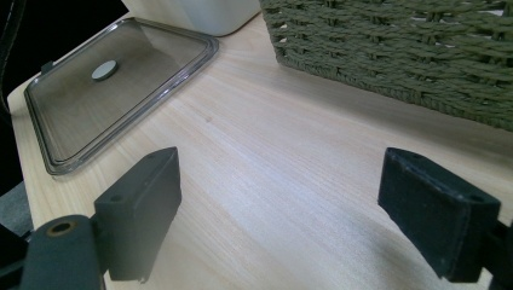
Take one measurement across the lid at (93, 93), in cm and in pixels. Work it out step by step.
True span ≈ 20.3 cm
Endpoints: (38, 137), (176, 29)
Span in pixels = √((176 - 38)² + (137 - 29)²) = 175 px
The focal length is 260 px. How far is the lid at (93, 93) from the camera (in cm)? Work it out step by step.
Distance from the camera = focal length · true span / span in pixels = 260 · 20.3 / 175 = 30.2 cm
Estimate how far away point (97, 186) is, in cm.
20.7
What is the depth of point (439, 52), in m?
0.125
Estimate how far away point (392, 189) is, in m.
0.087
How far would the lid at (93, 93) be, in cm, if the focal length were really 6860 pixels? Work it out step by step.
Distance from the camera = focal length · true span / span in pixels = 6860 · 20.3 / 175 = 795.8 cm
